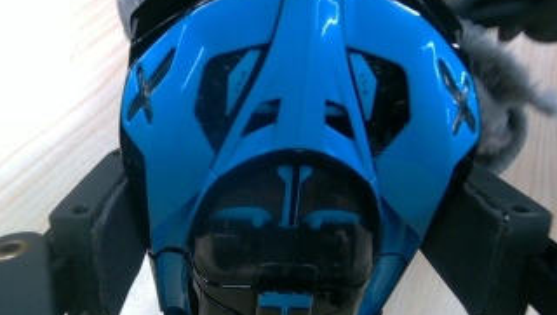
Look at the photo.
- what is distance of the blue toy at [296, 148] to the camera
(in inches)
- 2.5 in or so.
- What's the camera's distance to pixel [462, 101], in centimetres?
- The camera is 6.7 cm from pixel [462, 101].
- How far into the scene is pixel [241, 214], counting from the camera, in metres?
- Somewhere near 0.071 m.
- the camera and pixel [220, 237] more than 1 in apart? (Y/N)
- Y
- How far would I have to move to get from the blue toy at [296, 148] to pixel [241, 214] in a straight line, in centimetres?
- Roughly 1.7 cm in a straight line.
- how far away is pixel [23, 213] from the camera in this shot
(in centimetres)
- Looks like 19.6 cm.
